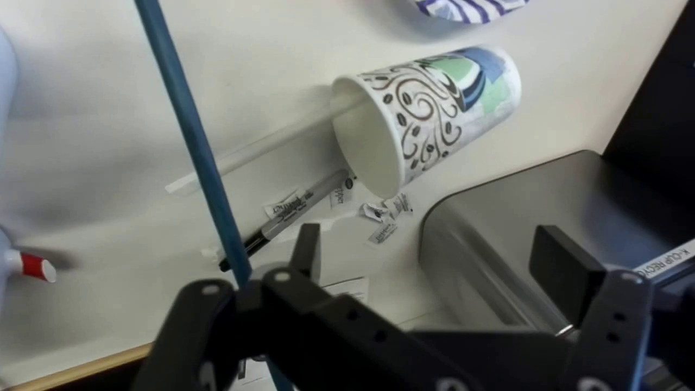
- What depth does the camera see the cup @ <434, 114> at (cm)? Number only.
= 23.5
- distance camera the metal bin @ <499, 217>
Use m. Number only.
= 0.380
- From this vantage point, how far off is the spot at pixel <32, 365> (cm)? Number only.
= 33.4
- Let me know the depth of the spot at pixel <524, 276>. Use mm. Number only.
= 330
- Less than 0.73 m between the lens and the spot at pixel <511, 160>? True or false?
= True.
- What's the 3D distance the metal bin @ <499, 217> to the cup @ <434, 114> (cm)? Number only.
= 18.5
